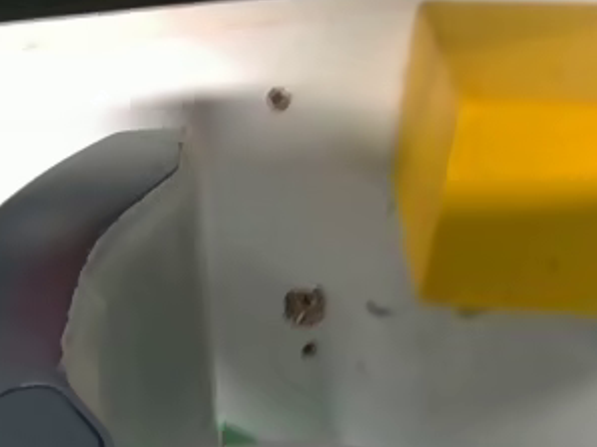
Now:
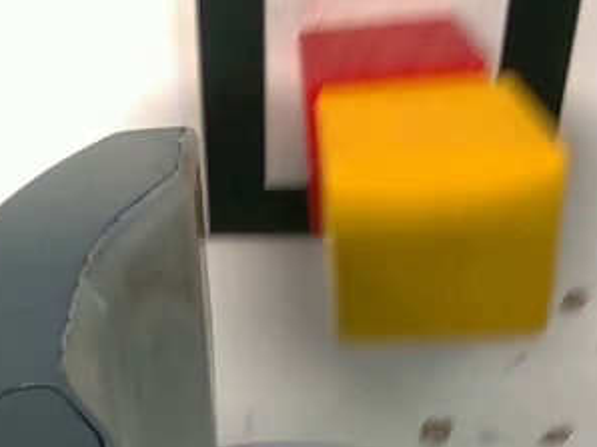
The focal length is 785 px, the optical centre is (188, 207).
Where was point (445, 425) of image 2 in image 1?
[317, 297]
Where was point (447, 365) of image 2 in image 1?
[302, 208]
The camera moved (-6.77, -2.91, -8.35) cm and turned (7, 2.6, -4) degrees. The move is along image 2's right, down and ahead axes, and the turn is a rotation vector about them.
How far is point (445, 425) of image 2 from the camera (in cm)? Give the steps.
Match in image 1: (317, 297)
Lens distortion: small
Without the rotation = (317, 297) rotated by (-7, -2.6, 4) degrees = (273, 403)
Disparity in x = 273 − 445 = -172 px
Pixels from centre = 273 − 188 = 85 px
Depth = (focal length × move right − pixels from centre × move ahead) ÷ disparity = (785 × (-6.77) − 85 × (-8.35)) ÷ (-172) = (-5314.45 − (-709.75)) ÷ (-172) = -4604.7 ÷ (-172) = 26.8 cm
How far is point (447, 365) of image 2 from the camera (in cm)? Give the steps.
Match in image 1: (302, 208)
Lens distortion: small
Without the rotation = (302, 208) rotated by (-7, -2.6, 4) degrees = (263, 311)
Disparity in x = 263 − 447 = -184 px
Pixels from centre = 263 − 188 = 75 px
Depth = (focal length × move right − pixels from centre × move ahead) ÷ disparity = (785 × (-6.77) − 75 × (-8.35)) ÷ (-184) = (-5314.45 − (-626.25)) ÷ (-184) = -4688.2 ÷ (-184) = 25.5 cm
